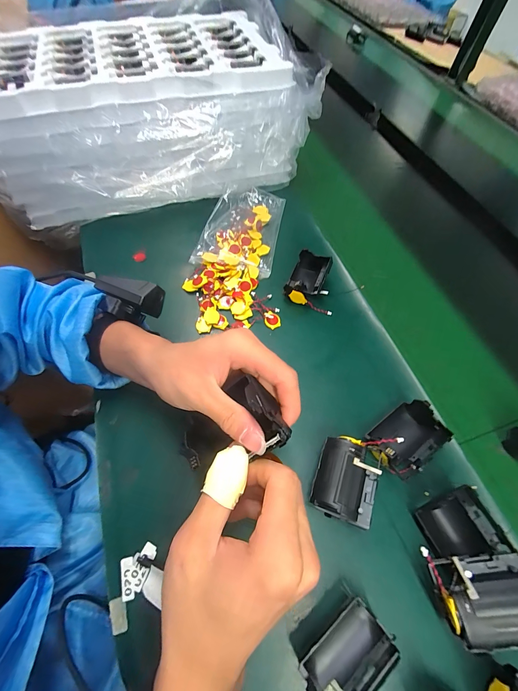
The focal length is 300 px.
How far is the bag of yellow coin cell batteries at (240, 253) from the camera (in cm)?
43.8
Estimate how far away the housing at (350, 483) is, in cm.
27.9
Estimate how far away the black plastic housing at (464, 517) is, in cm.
26.7
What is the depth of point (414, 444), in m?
0.281
